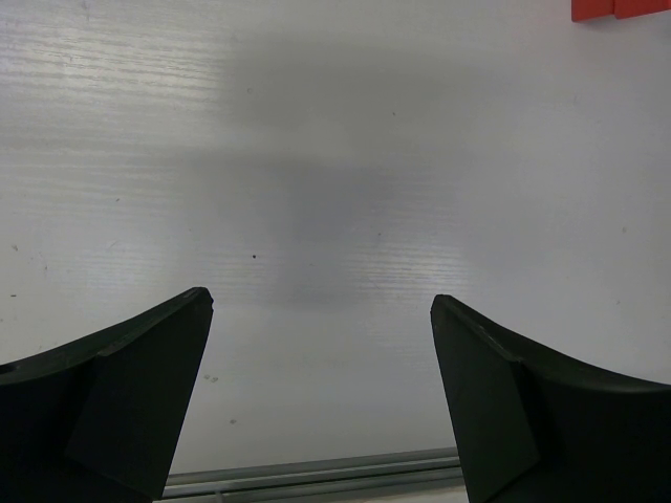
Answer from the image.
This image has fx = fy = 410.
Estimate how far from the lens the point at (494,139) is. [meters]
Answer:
0.246m
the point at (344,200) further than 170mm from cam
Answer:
yes
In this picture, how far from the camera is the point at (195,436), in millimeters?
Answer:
281mm
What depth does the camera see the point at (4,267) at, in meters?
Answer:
0.215m
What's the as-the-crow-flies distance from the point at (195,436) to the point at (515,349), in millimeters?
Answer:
256mm
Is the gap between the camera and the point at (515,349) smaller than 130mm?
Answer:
yes
